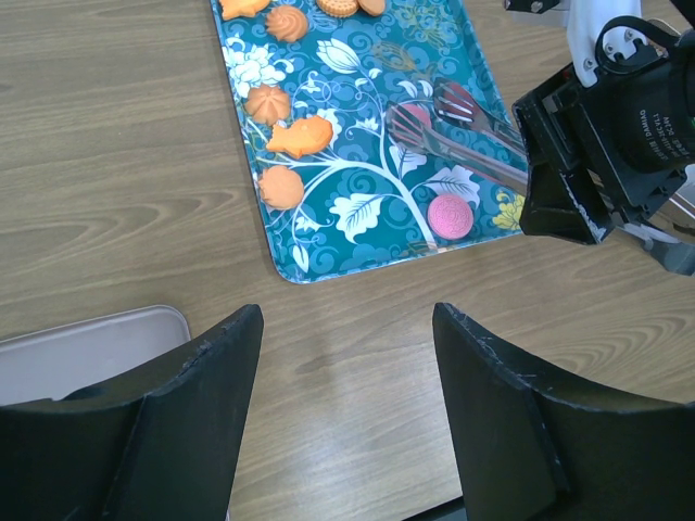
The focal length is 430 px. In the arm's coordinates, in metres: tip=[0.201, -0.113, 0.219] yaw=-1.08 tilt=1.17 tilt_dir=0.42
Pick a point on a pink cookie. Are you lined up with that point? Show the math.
Pink cookie: at (450, 214)
Where the gripper would land if lowered vertically: (307, 356)
Gap right in the picture: about 0.129 m
Gap up in the picture: about 0.131 m
Picture right, in the arm's axes = (cos(yaw), sin(yaw)) = (cos(-1.08), sin(-1.08)) = (0.471, -0.882)
Picture up, in the arm's axes = (-sin(yaw), cos(yaw)) = (0.882, 0.471)
Move = gap right * picture right + gap up * picture up = 0.129 * (0.471, -0.882) + 0.131 * (0.882, 0.471) = (0.176, -0.052) m
New position = tip + move = (0.201, -0.113) + (0.176, -0.052) = (0.377, -0.165) m
Distance to move = sqrt(0.176^2 + (-0.052)^2) = 0.184 m
Lined up (within 0.02 m)? 0.184 >= 0.02, so no
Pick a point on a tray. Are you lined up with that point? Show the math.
Tray: at (361, 219)
Where the gripper would land if lowered vertically: (307, 356)
Gap right in the picture: about 0.045 m
Gap up in the picture: about 0.121 m
Picture right, in the arm's axes = (cos(yaw), sin(yaw)) = (cos(-1.08), sin(-1.08)) = (0.471, -0.882)
Picture up, in the arm's axes = (-sin(yaw), cos(yaw)) = (0.882, 0.471)
Move = gap right * picture right + gap up * picture up = 0.045 * (0.471, -0.882) + 0.121 * (0.882, 0.471) = (0.128, 0.017) m
New position = tip + move = (0.201, -0.113) + (0.128, 0.017) = (0.329, -0.096) m
Distance to move = sqrt(0.128^2 + 0.017^2) = 0.129 m
Lined up (within 0.02 m)? 0.129 >= 0.02, so no
